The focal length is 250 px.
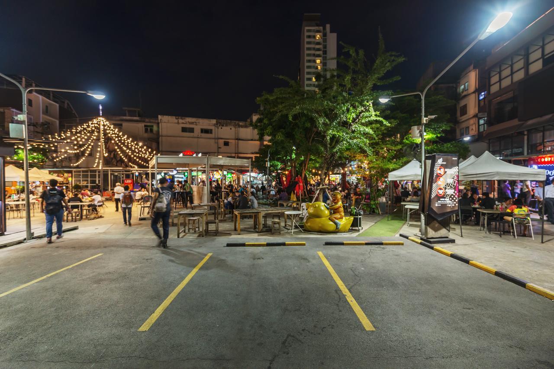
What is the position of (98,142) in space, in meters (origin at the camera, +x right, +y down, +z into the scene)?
(-19.46, -4.63, 27.84)

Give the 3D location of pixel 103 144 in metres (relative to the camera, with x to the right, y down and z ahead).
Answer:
(-18.03, -4.18, 26.44)

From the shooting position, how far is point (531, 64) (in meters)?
17.5

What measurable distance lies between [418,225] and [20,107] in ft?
146

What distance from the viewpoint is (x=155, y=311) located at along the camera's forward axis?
3.86m

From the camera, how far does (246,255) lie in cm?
696

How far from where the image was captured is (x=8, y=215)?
48.2 feet

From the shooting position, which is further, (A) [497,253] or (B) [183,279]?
(A) [497,253]

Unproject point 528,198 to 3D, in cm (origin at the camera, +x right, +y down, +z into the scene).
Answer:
(1392, 79, 1409)

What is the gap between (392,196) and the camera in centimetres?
2050

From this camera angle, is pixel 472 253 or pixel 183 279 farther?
pixel 472 253

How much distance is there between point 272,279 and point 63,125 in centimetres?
4797

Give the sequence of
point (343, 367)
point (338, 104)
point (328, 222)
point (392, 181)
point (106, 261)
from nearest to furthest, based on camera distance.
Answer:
point (343, 367), point (106, 261), point (328, 222), point (338, 104), point (392, 181)

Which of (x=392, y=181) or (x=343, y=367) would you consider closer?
(x=343, y=367)

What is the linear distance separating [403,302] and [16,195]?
23193 millimetres

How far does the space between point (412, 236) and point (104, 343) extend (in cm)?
928

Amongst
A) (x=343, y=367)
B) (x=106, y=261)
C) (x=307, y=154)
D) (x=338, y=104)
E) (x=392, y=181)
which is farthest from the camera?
(x=392, y=181)

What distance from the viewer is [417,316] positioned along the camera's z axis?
3.72 metres

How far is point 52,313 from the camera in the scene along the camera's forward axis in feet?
12.4

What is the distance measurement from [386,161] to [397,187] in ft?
26.5

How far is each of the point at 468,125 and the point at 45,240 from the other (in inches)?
1380

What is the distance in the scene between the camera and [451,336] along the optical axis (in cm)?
323

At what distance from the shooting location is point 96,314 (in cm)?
375
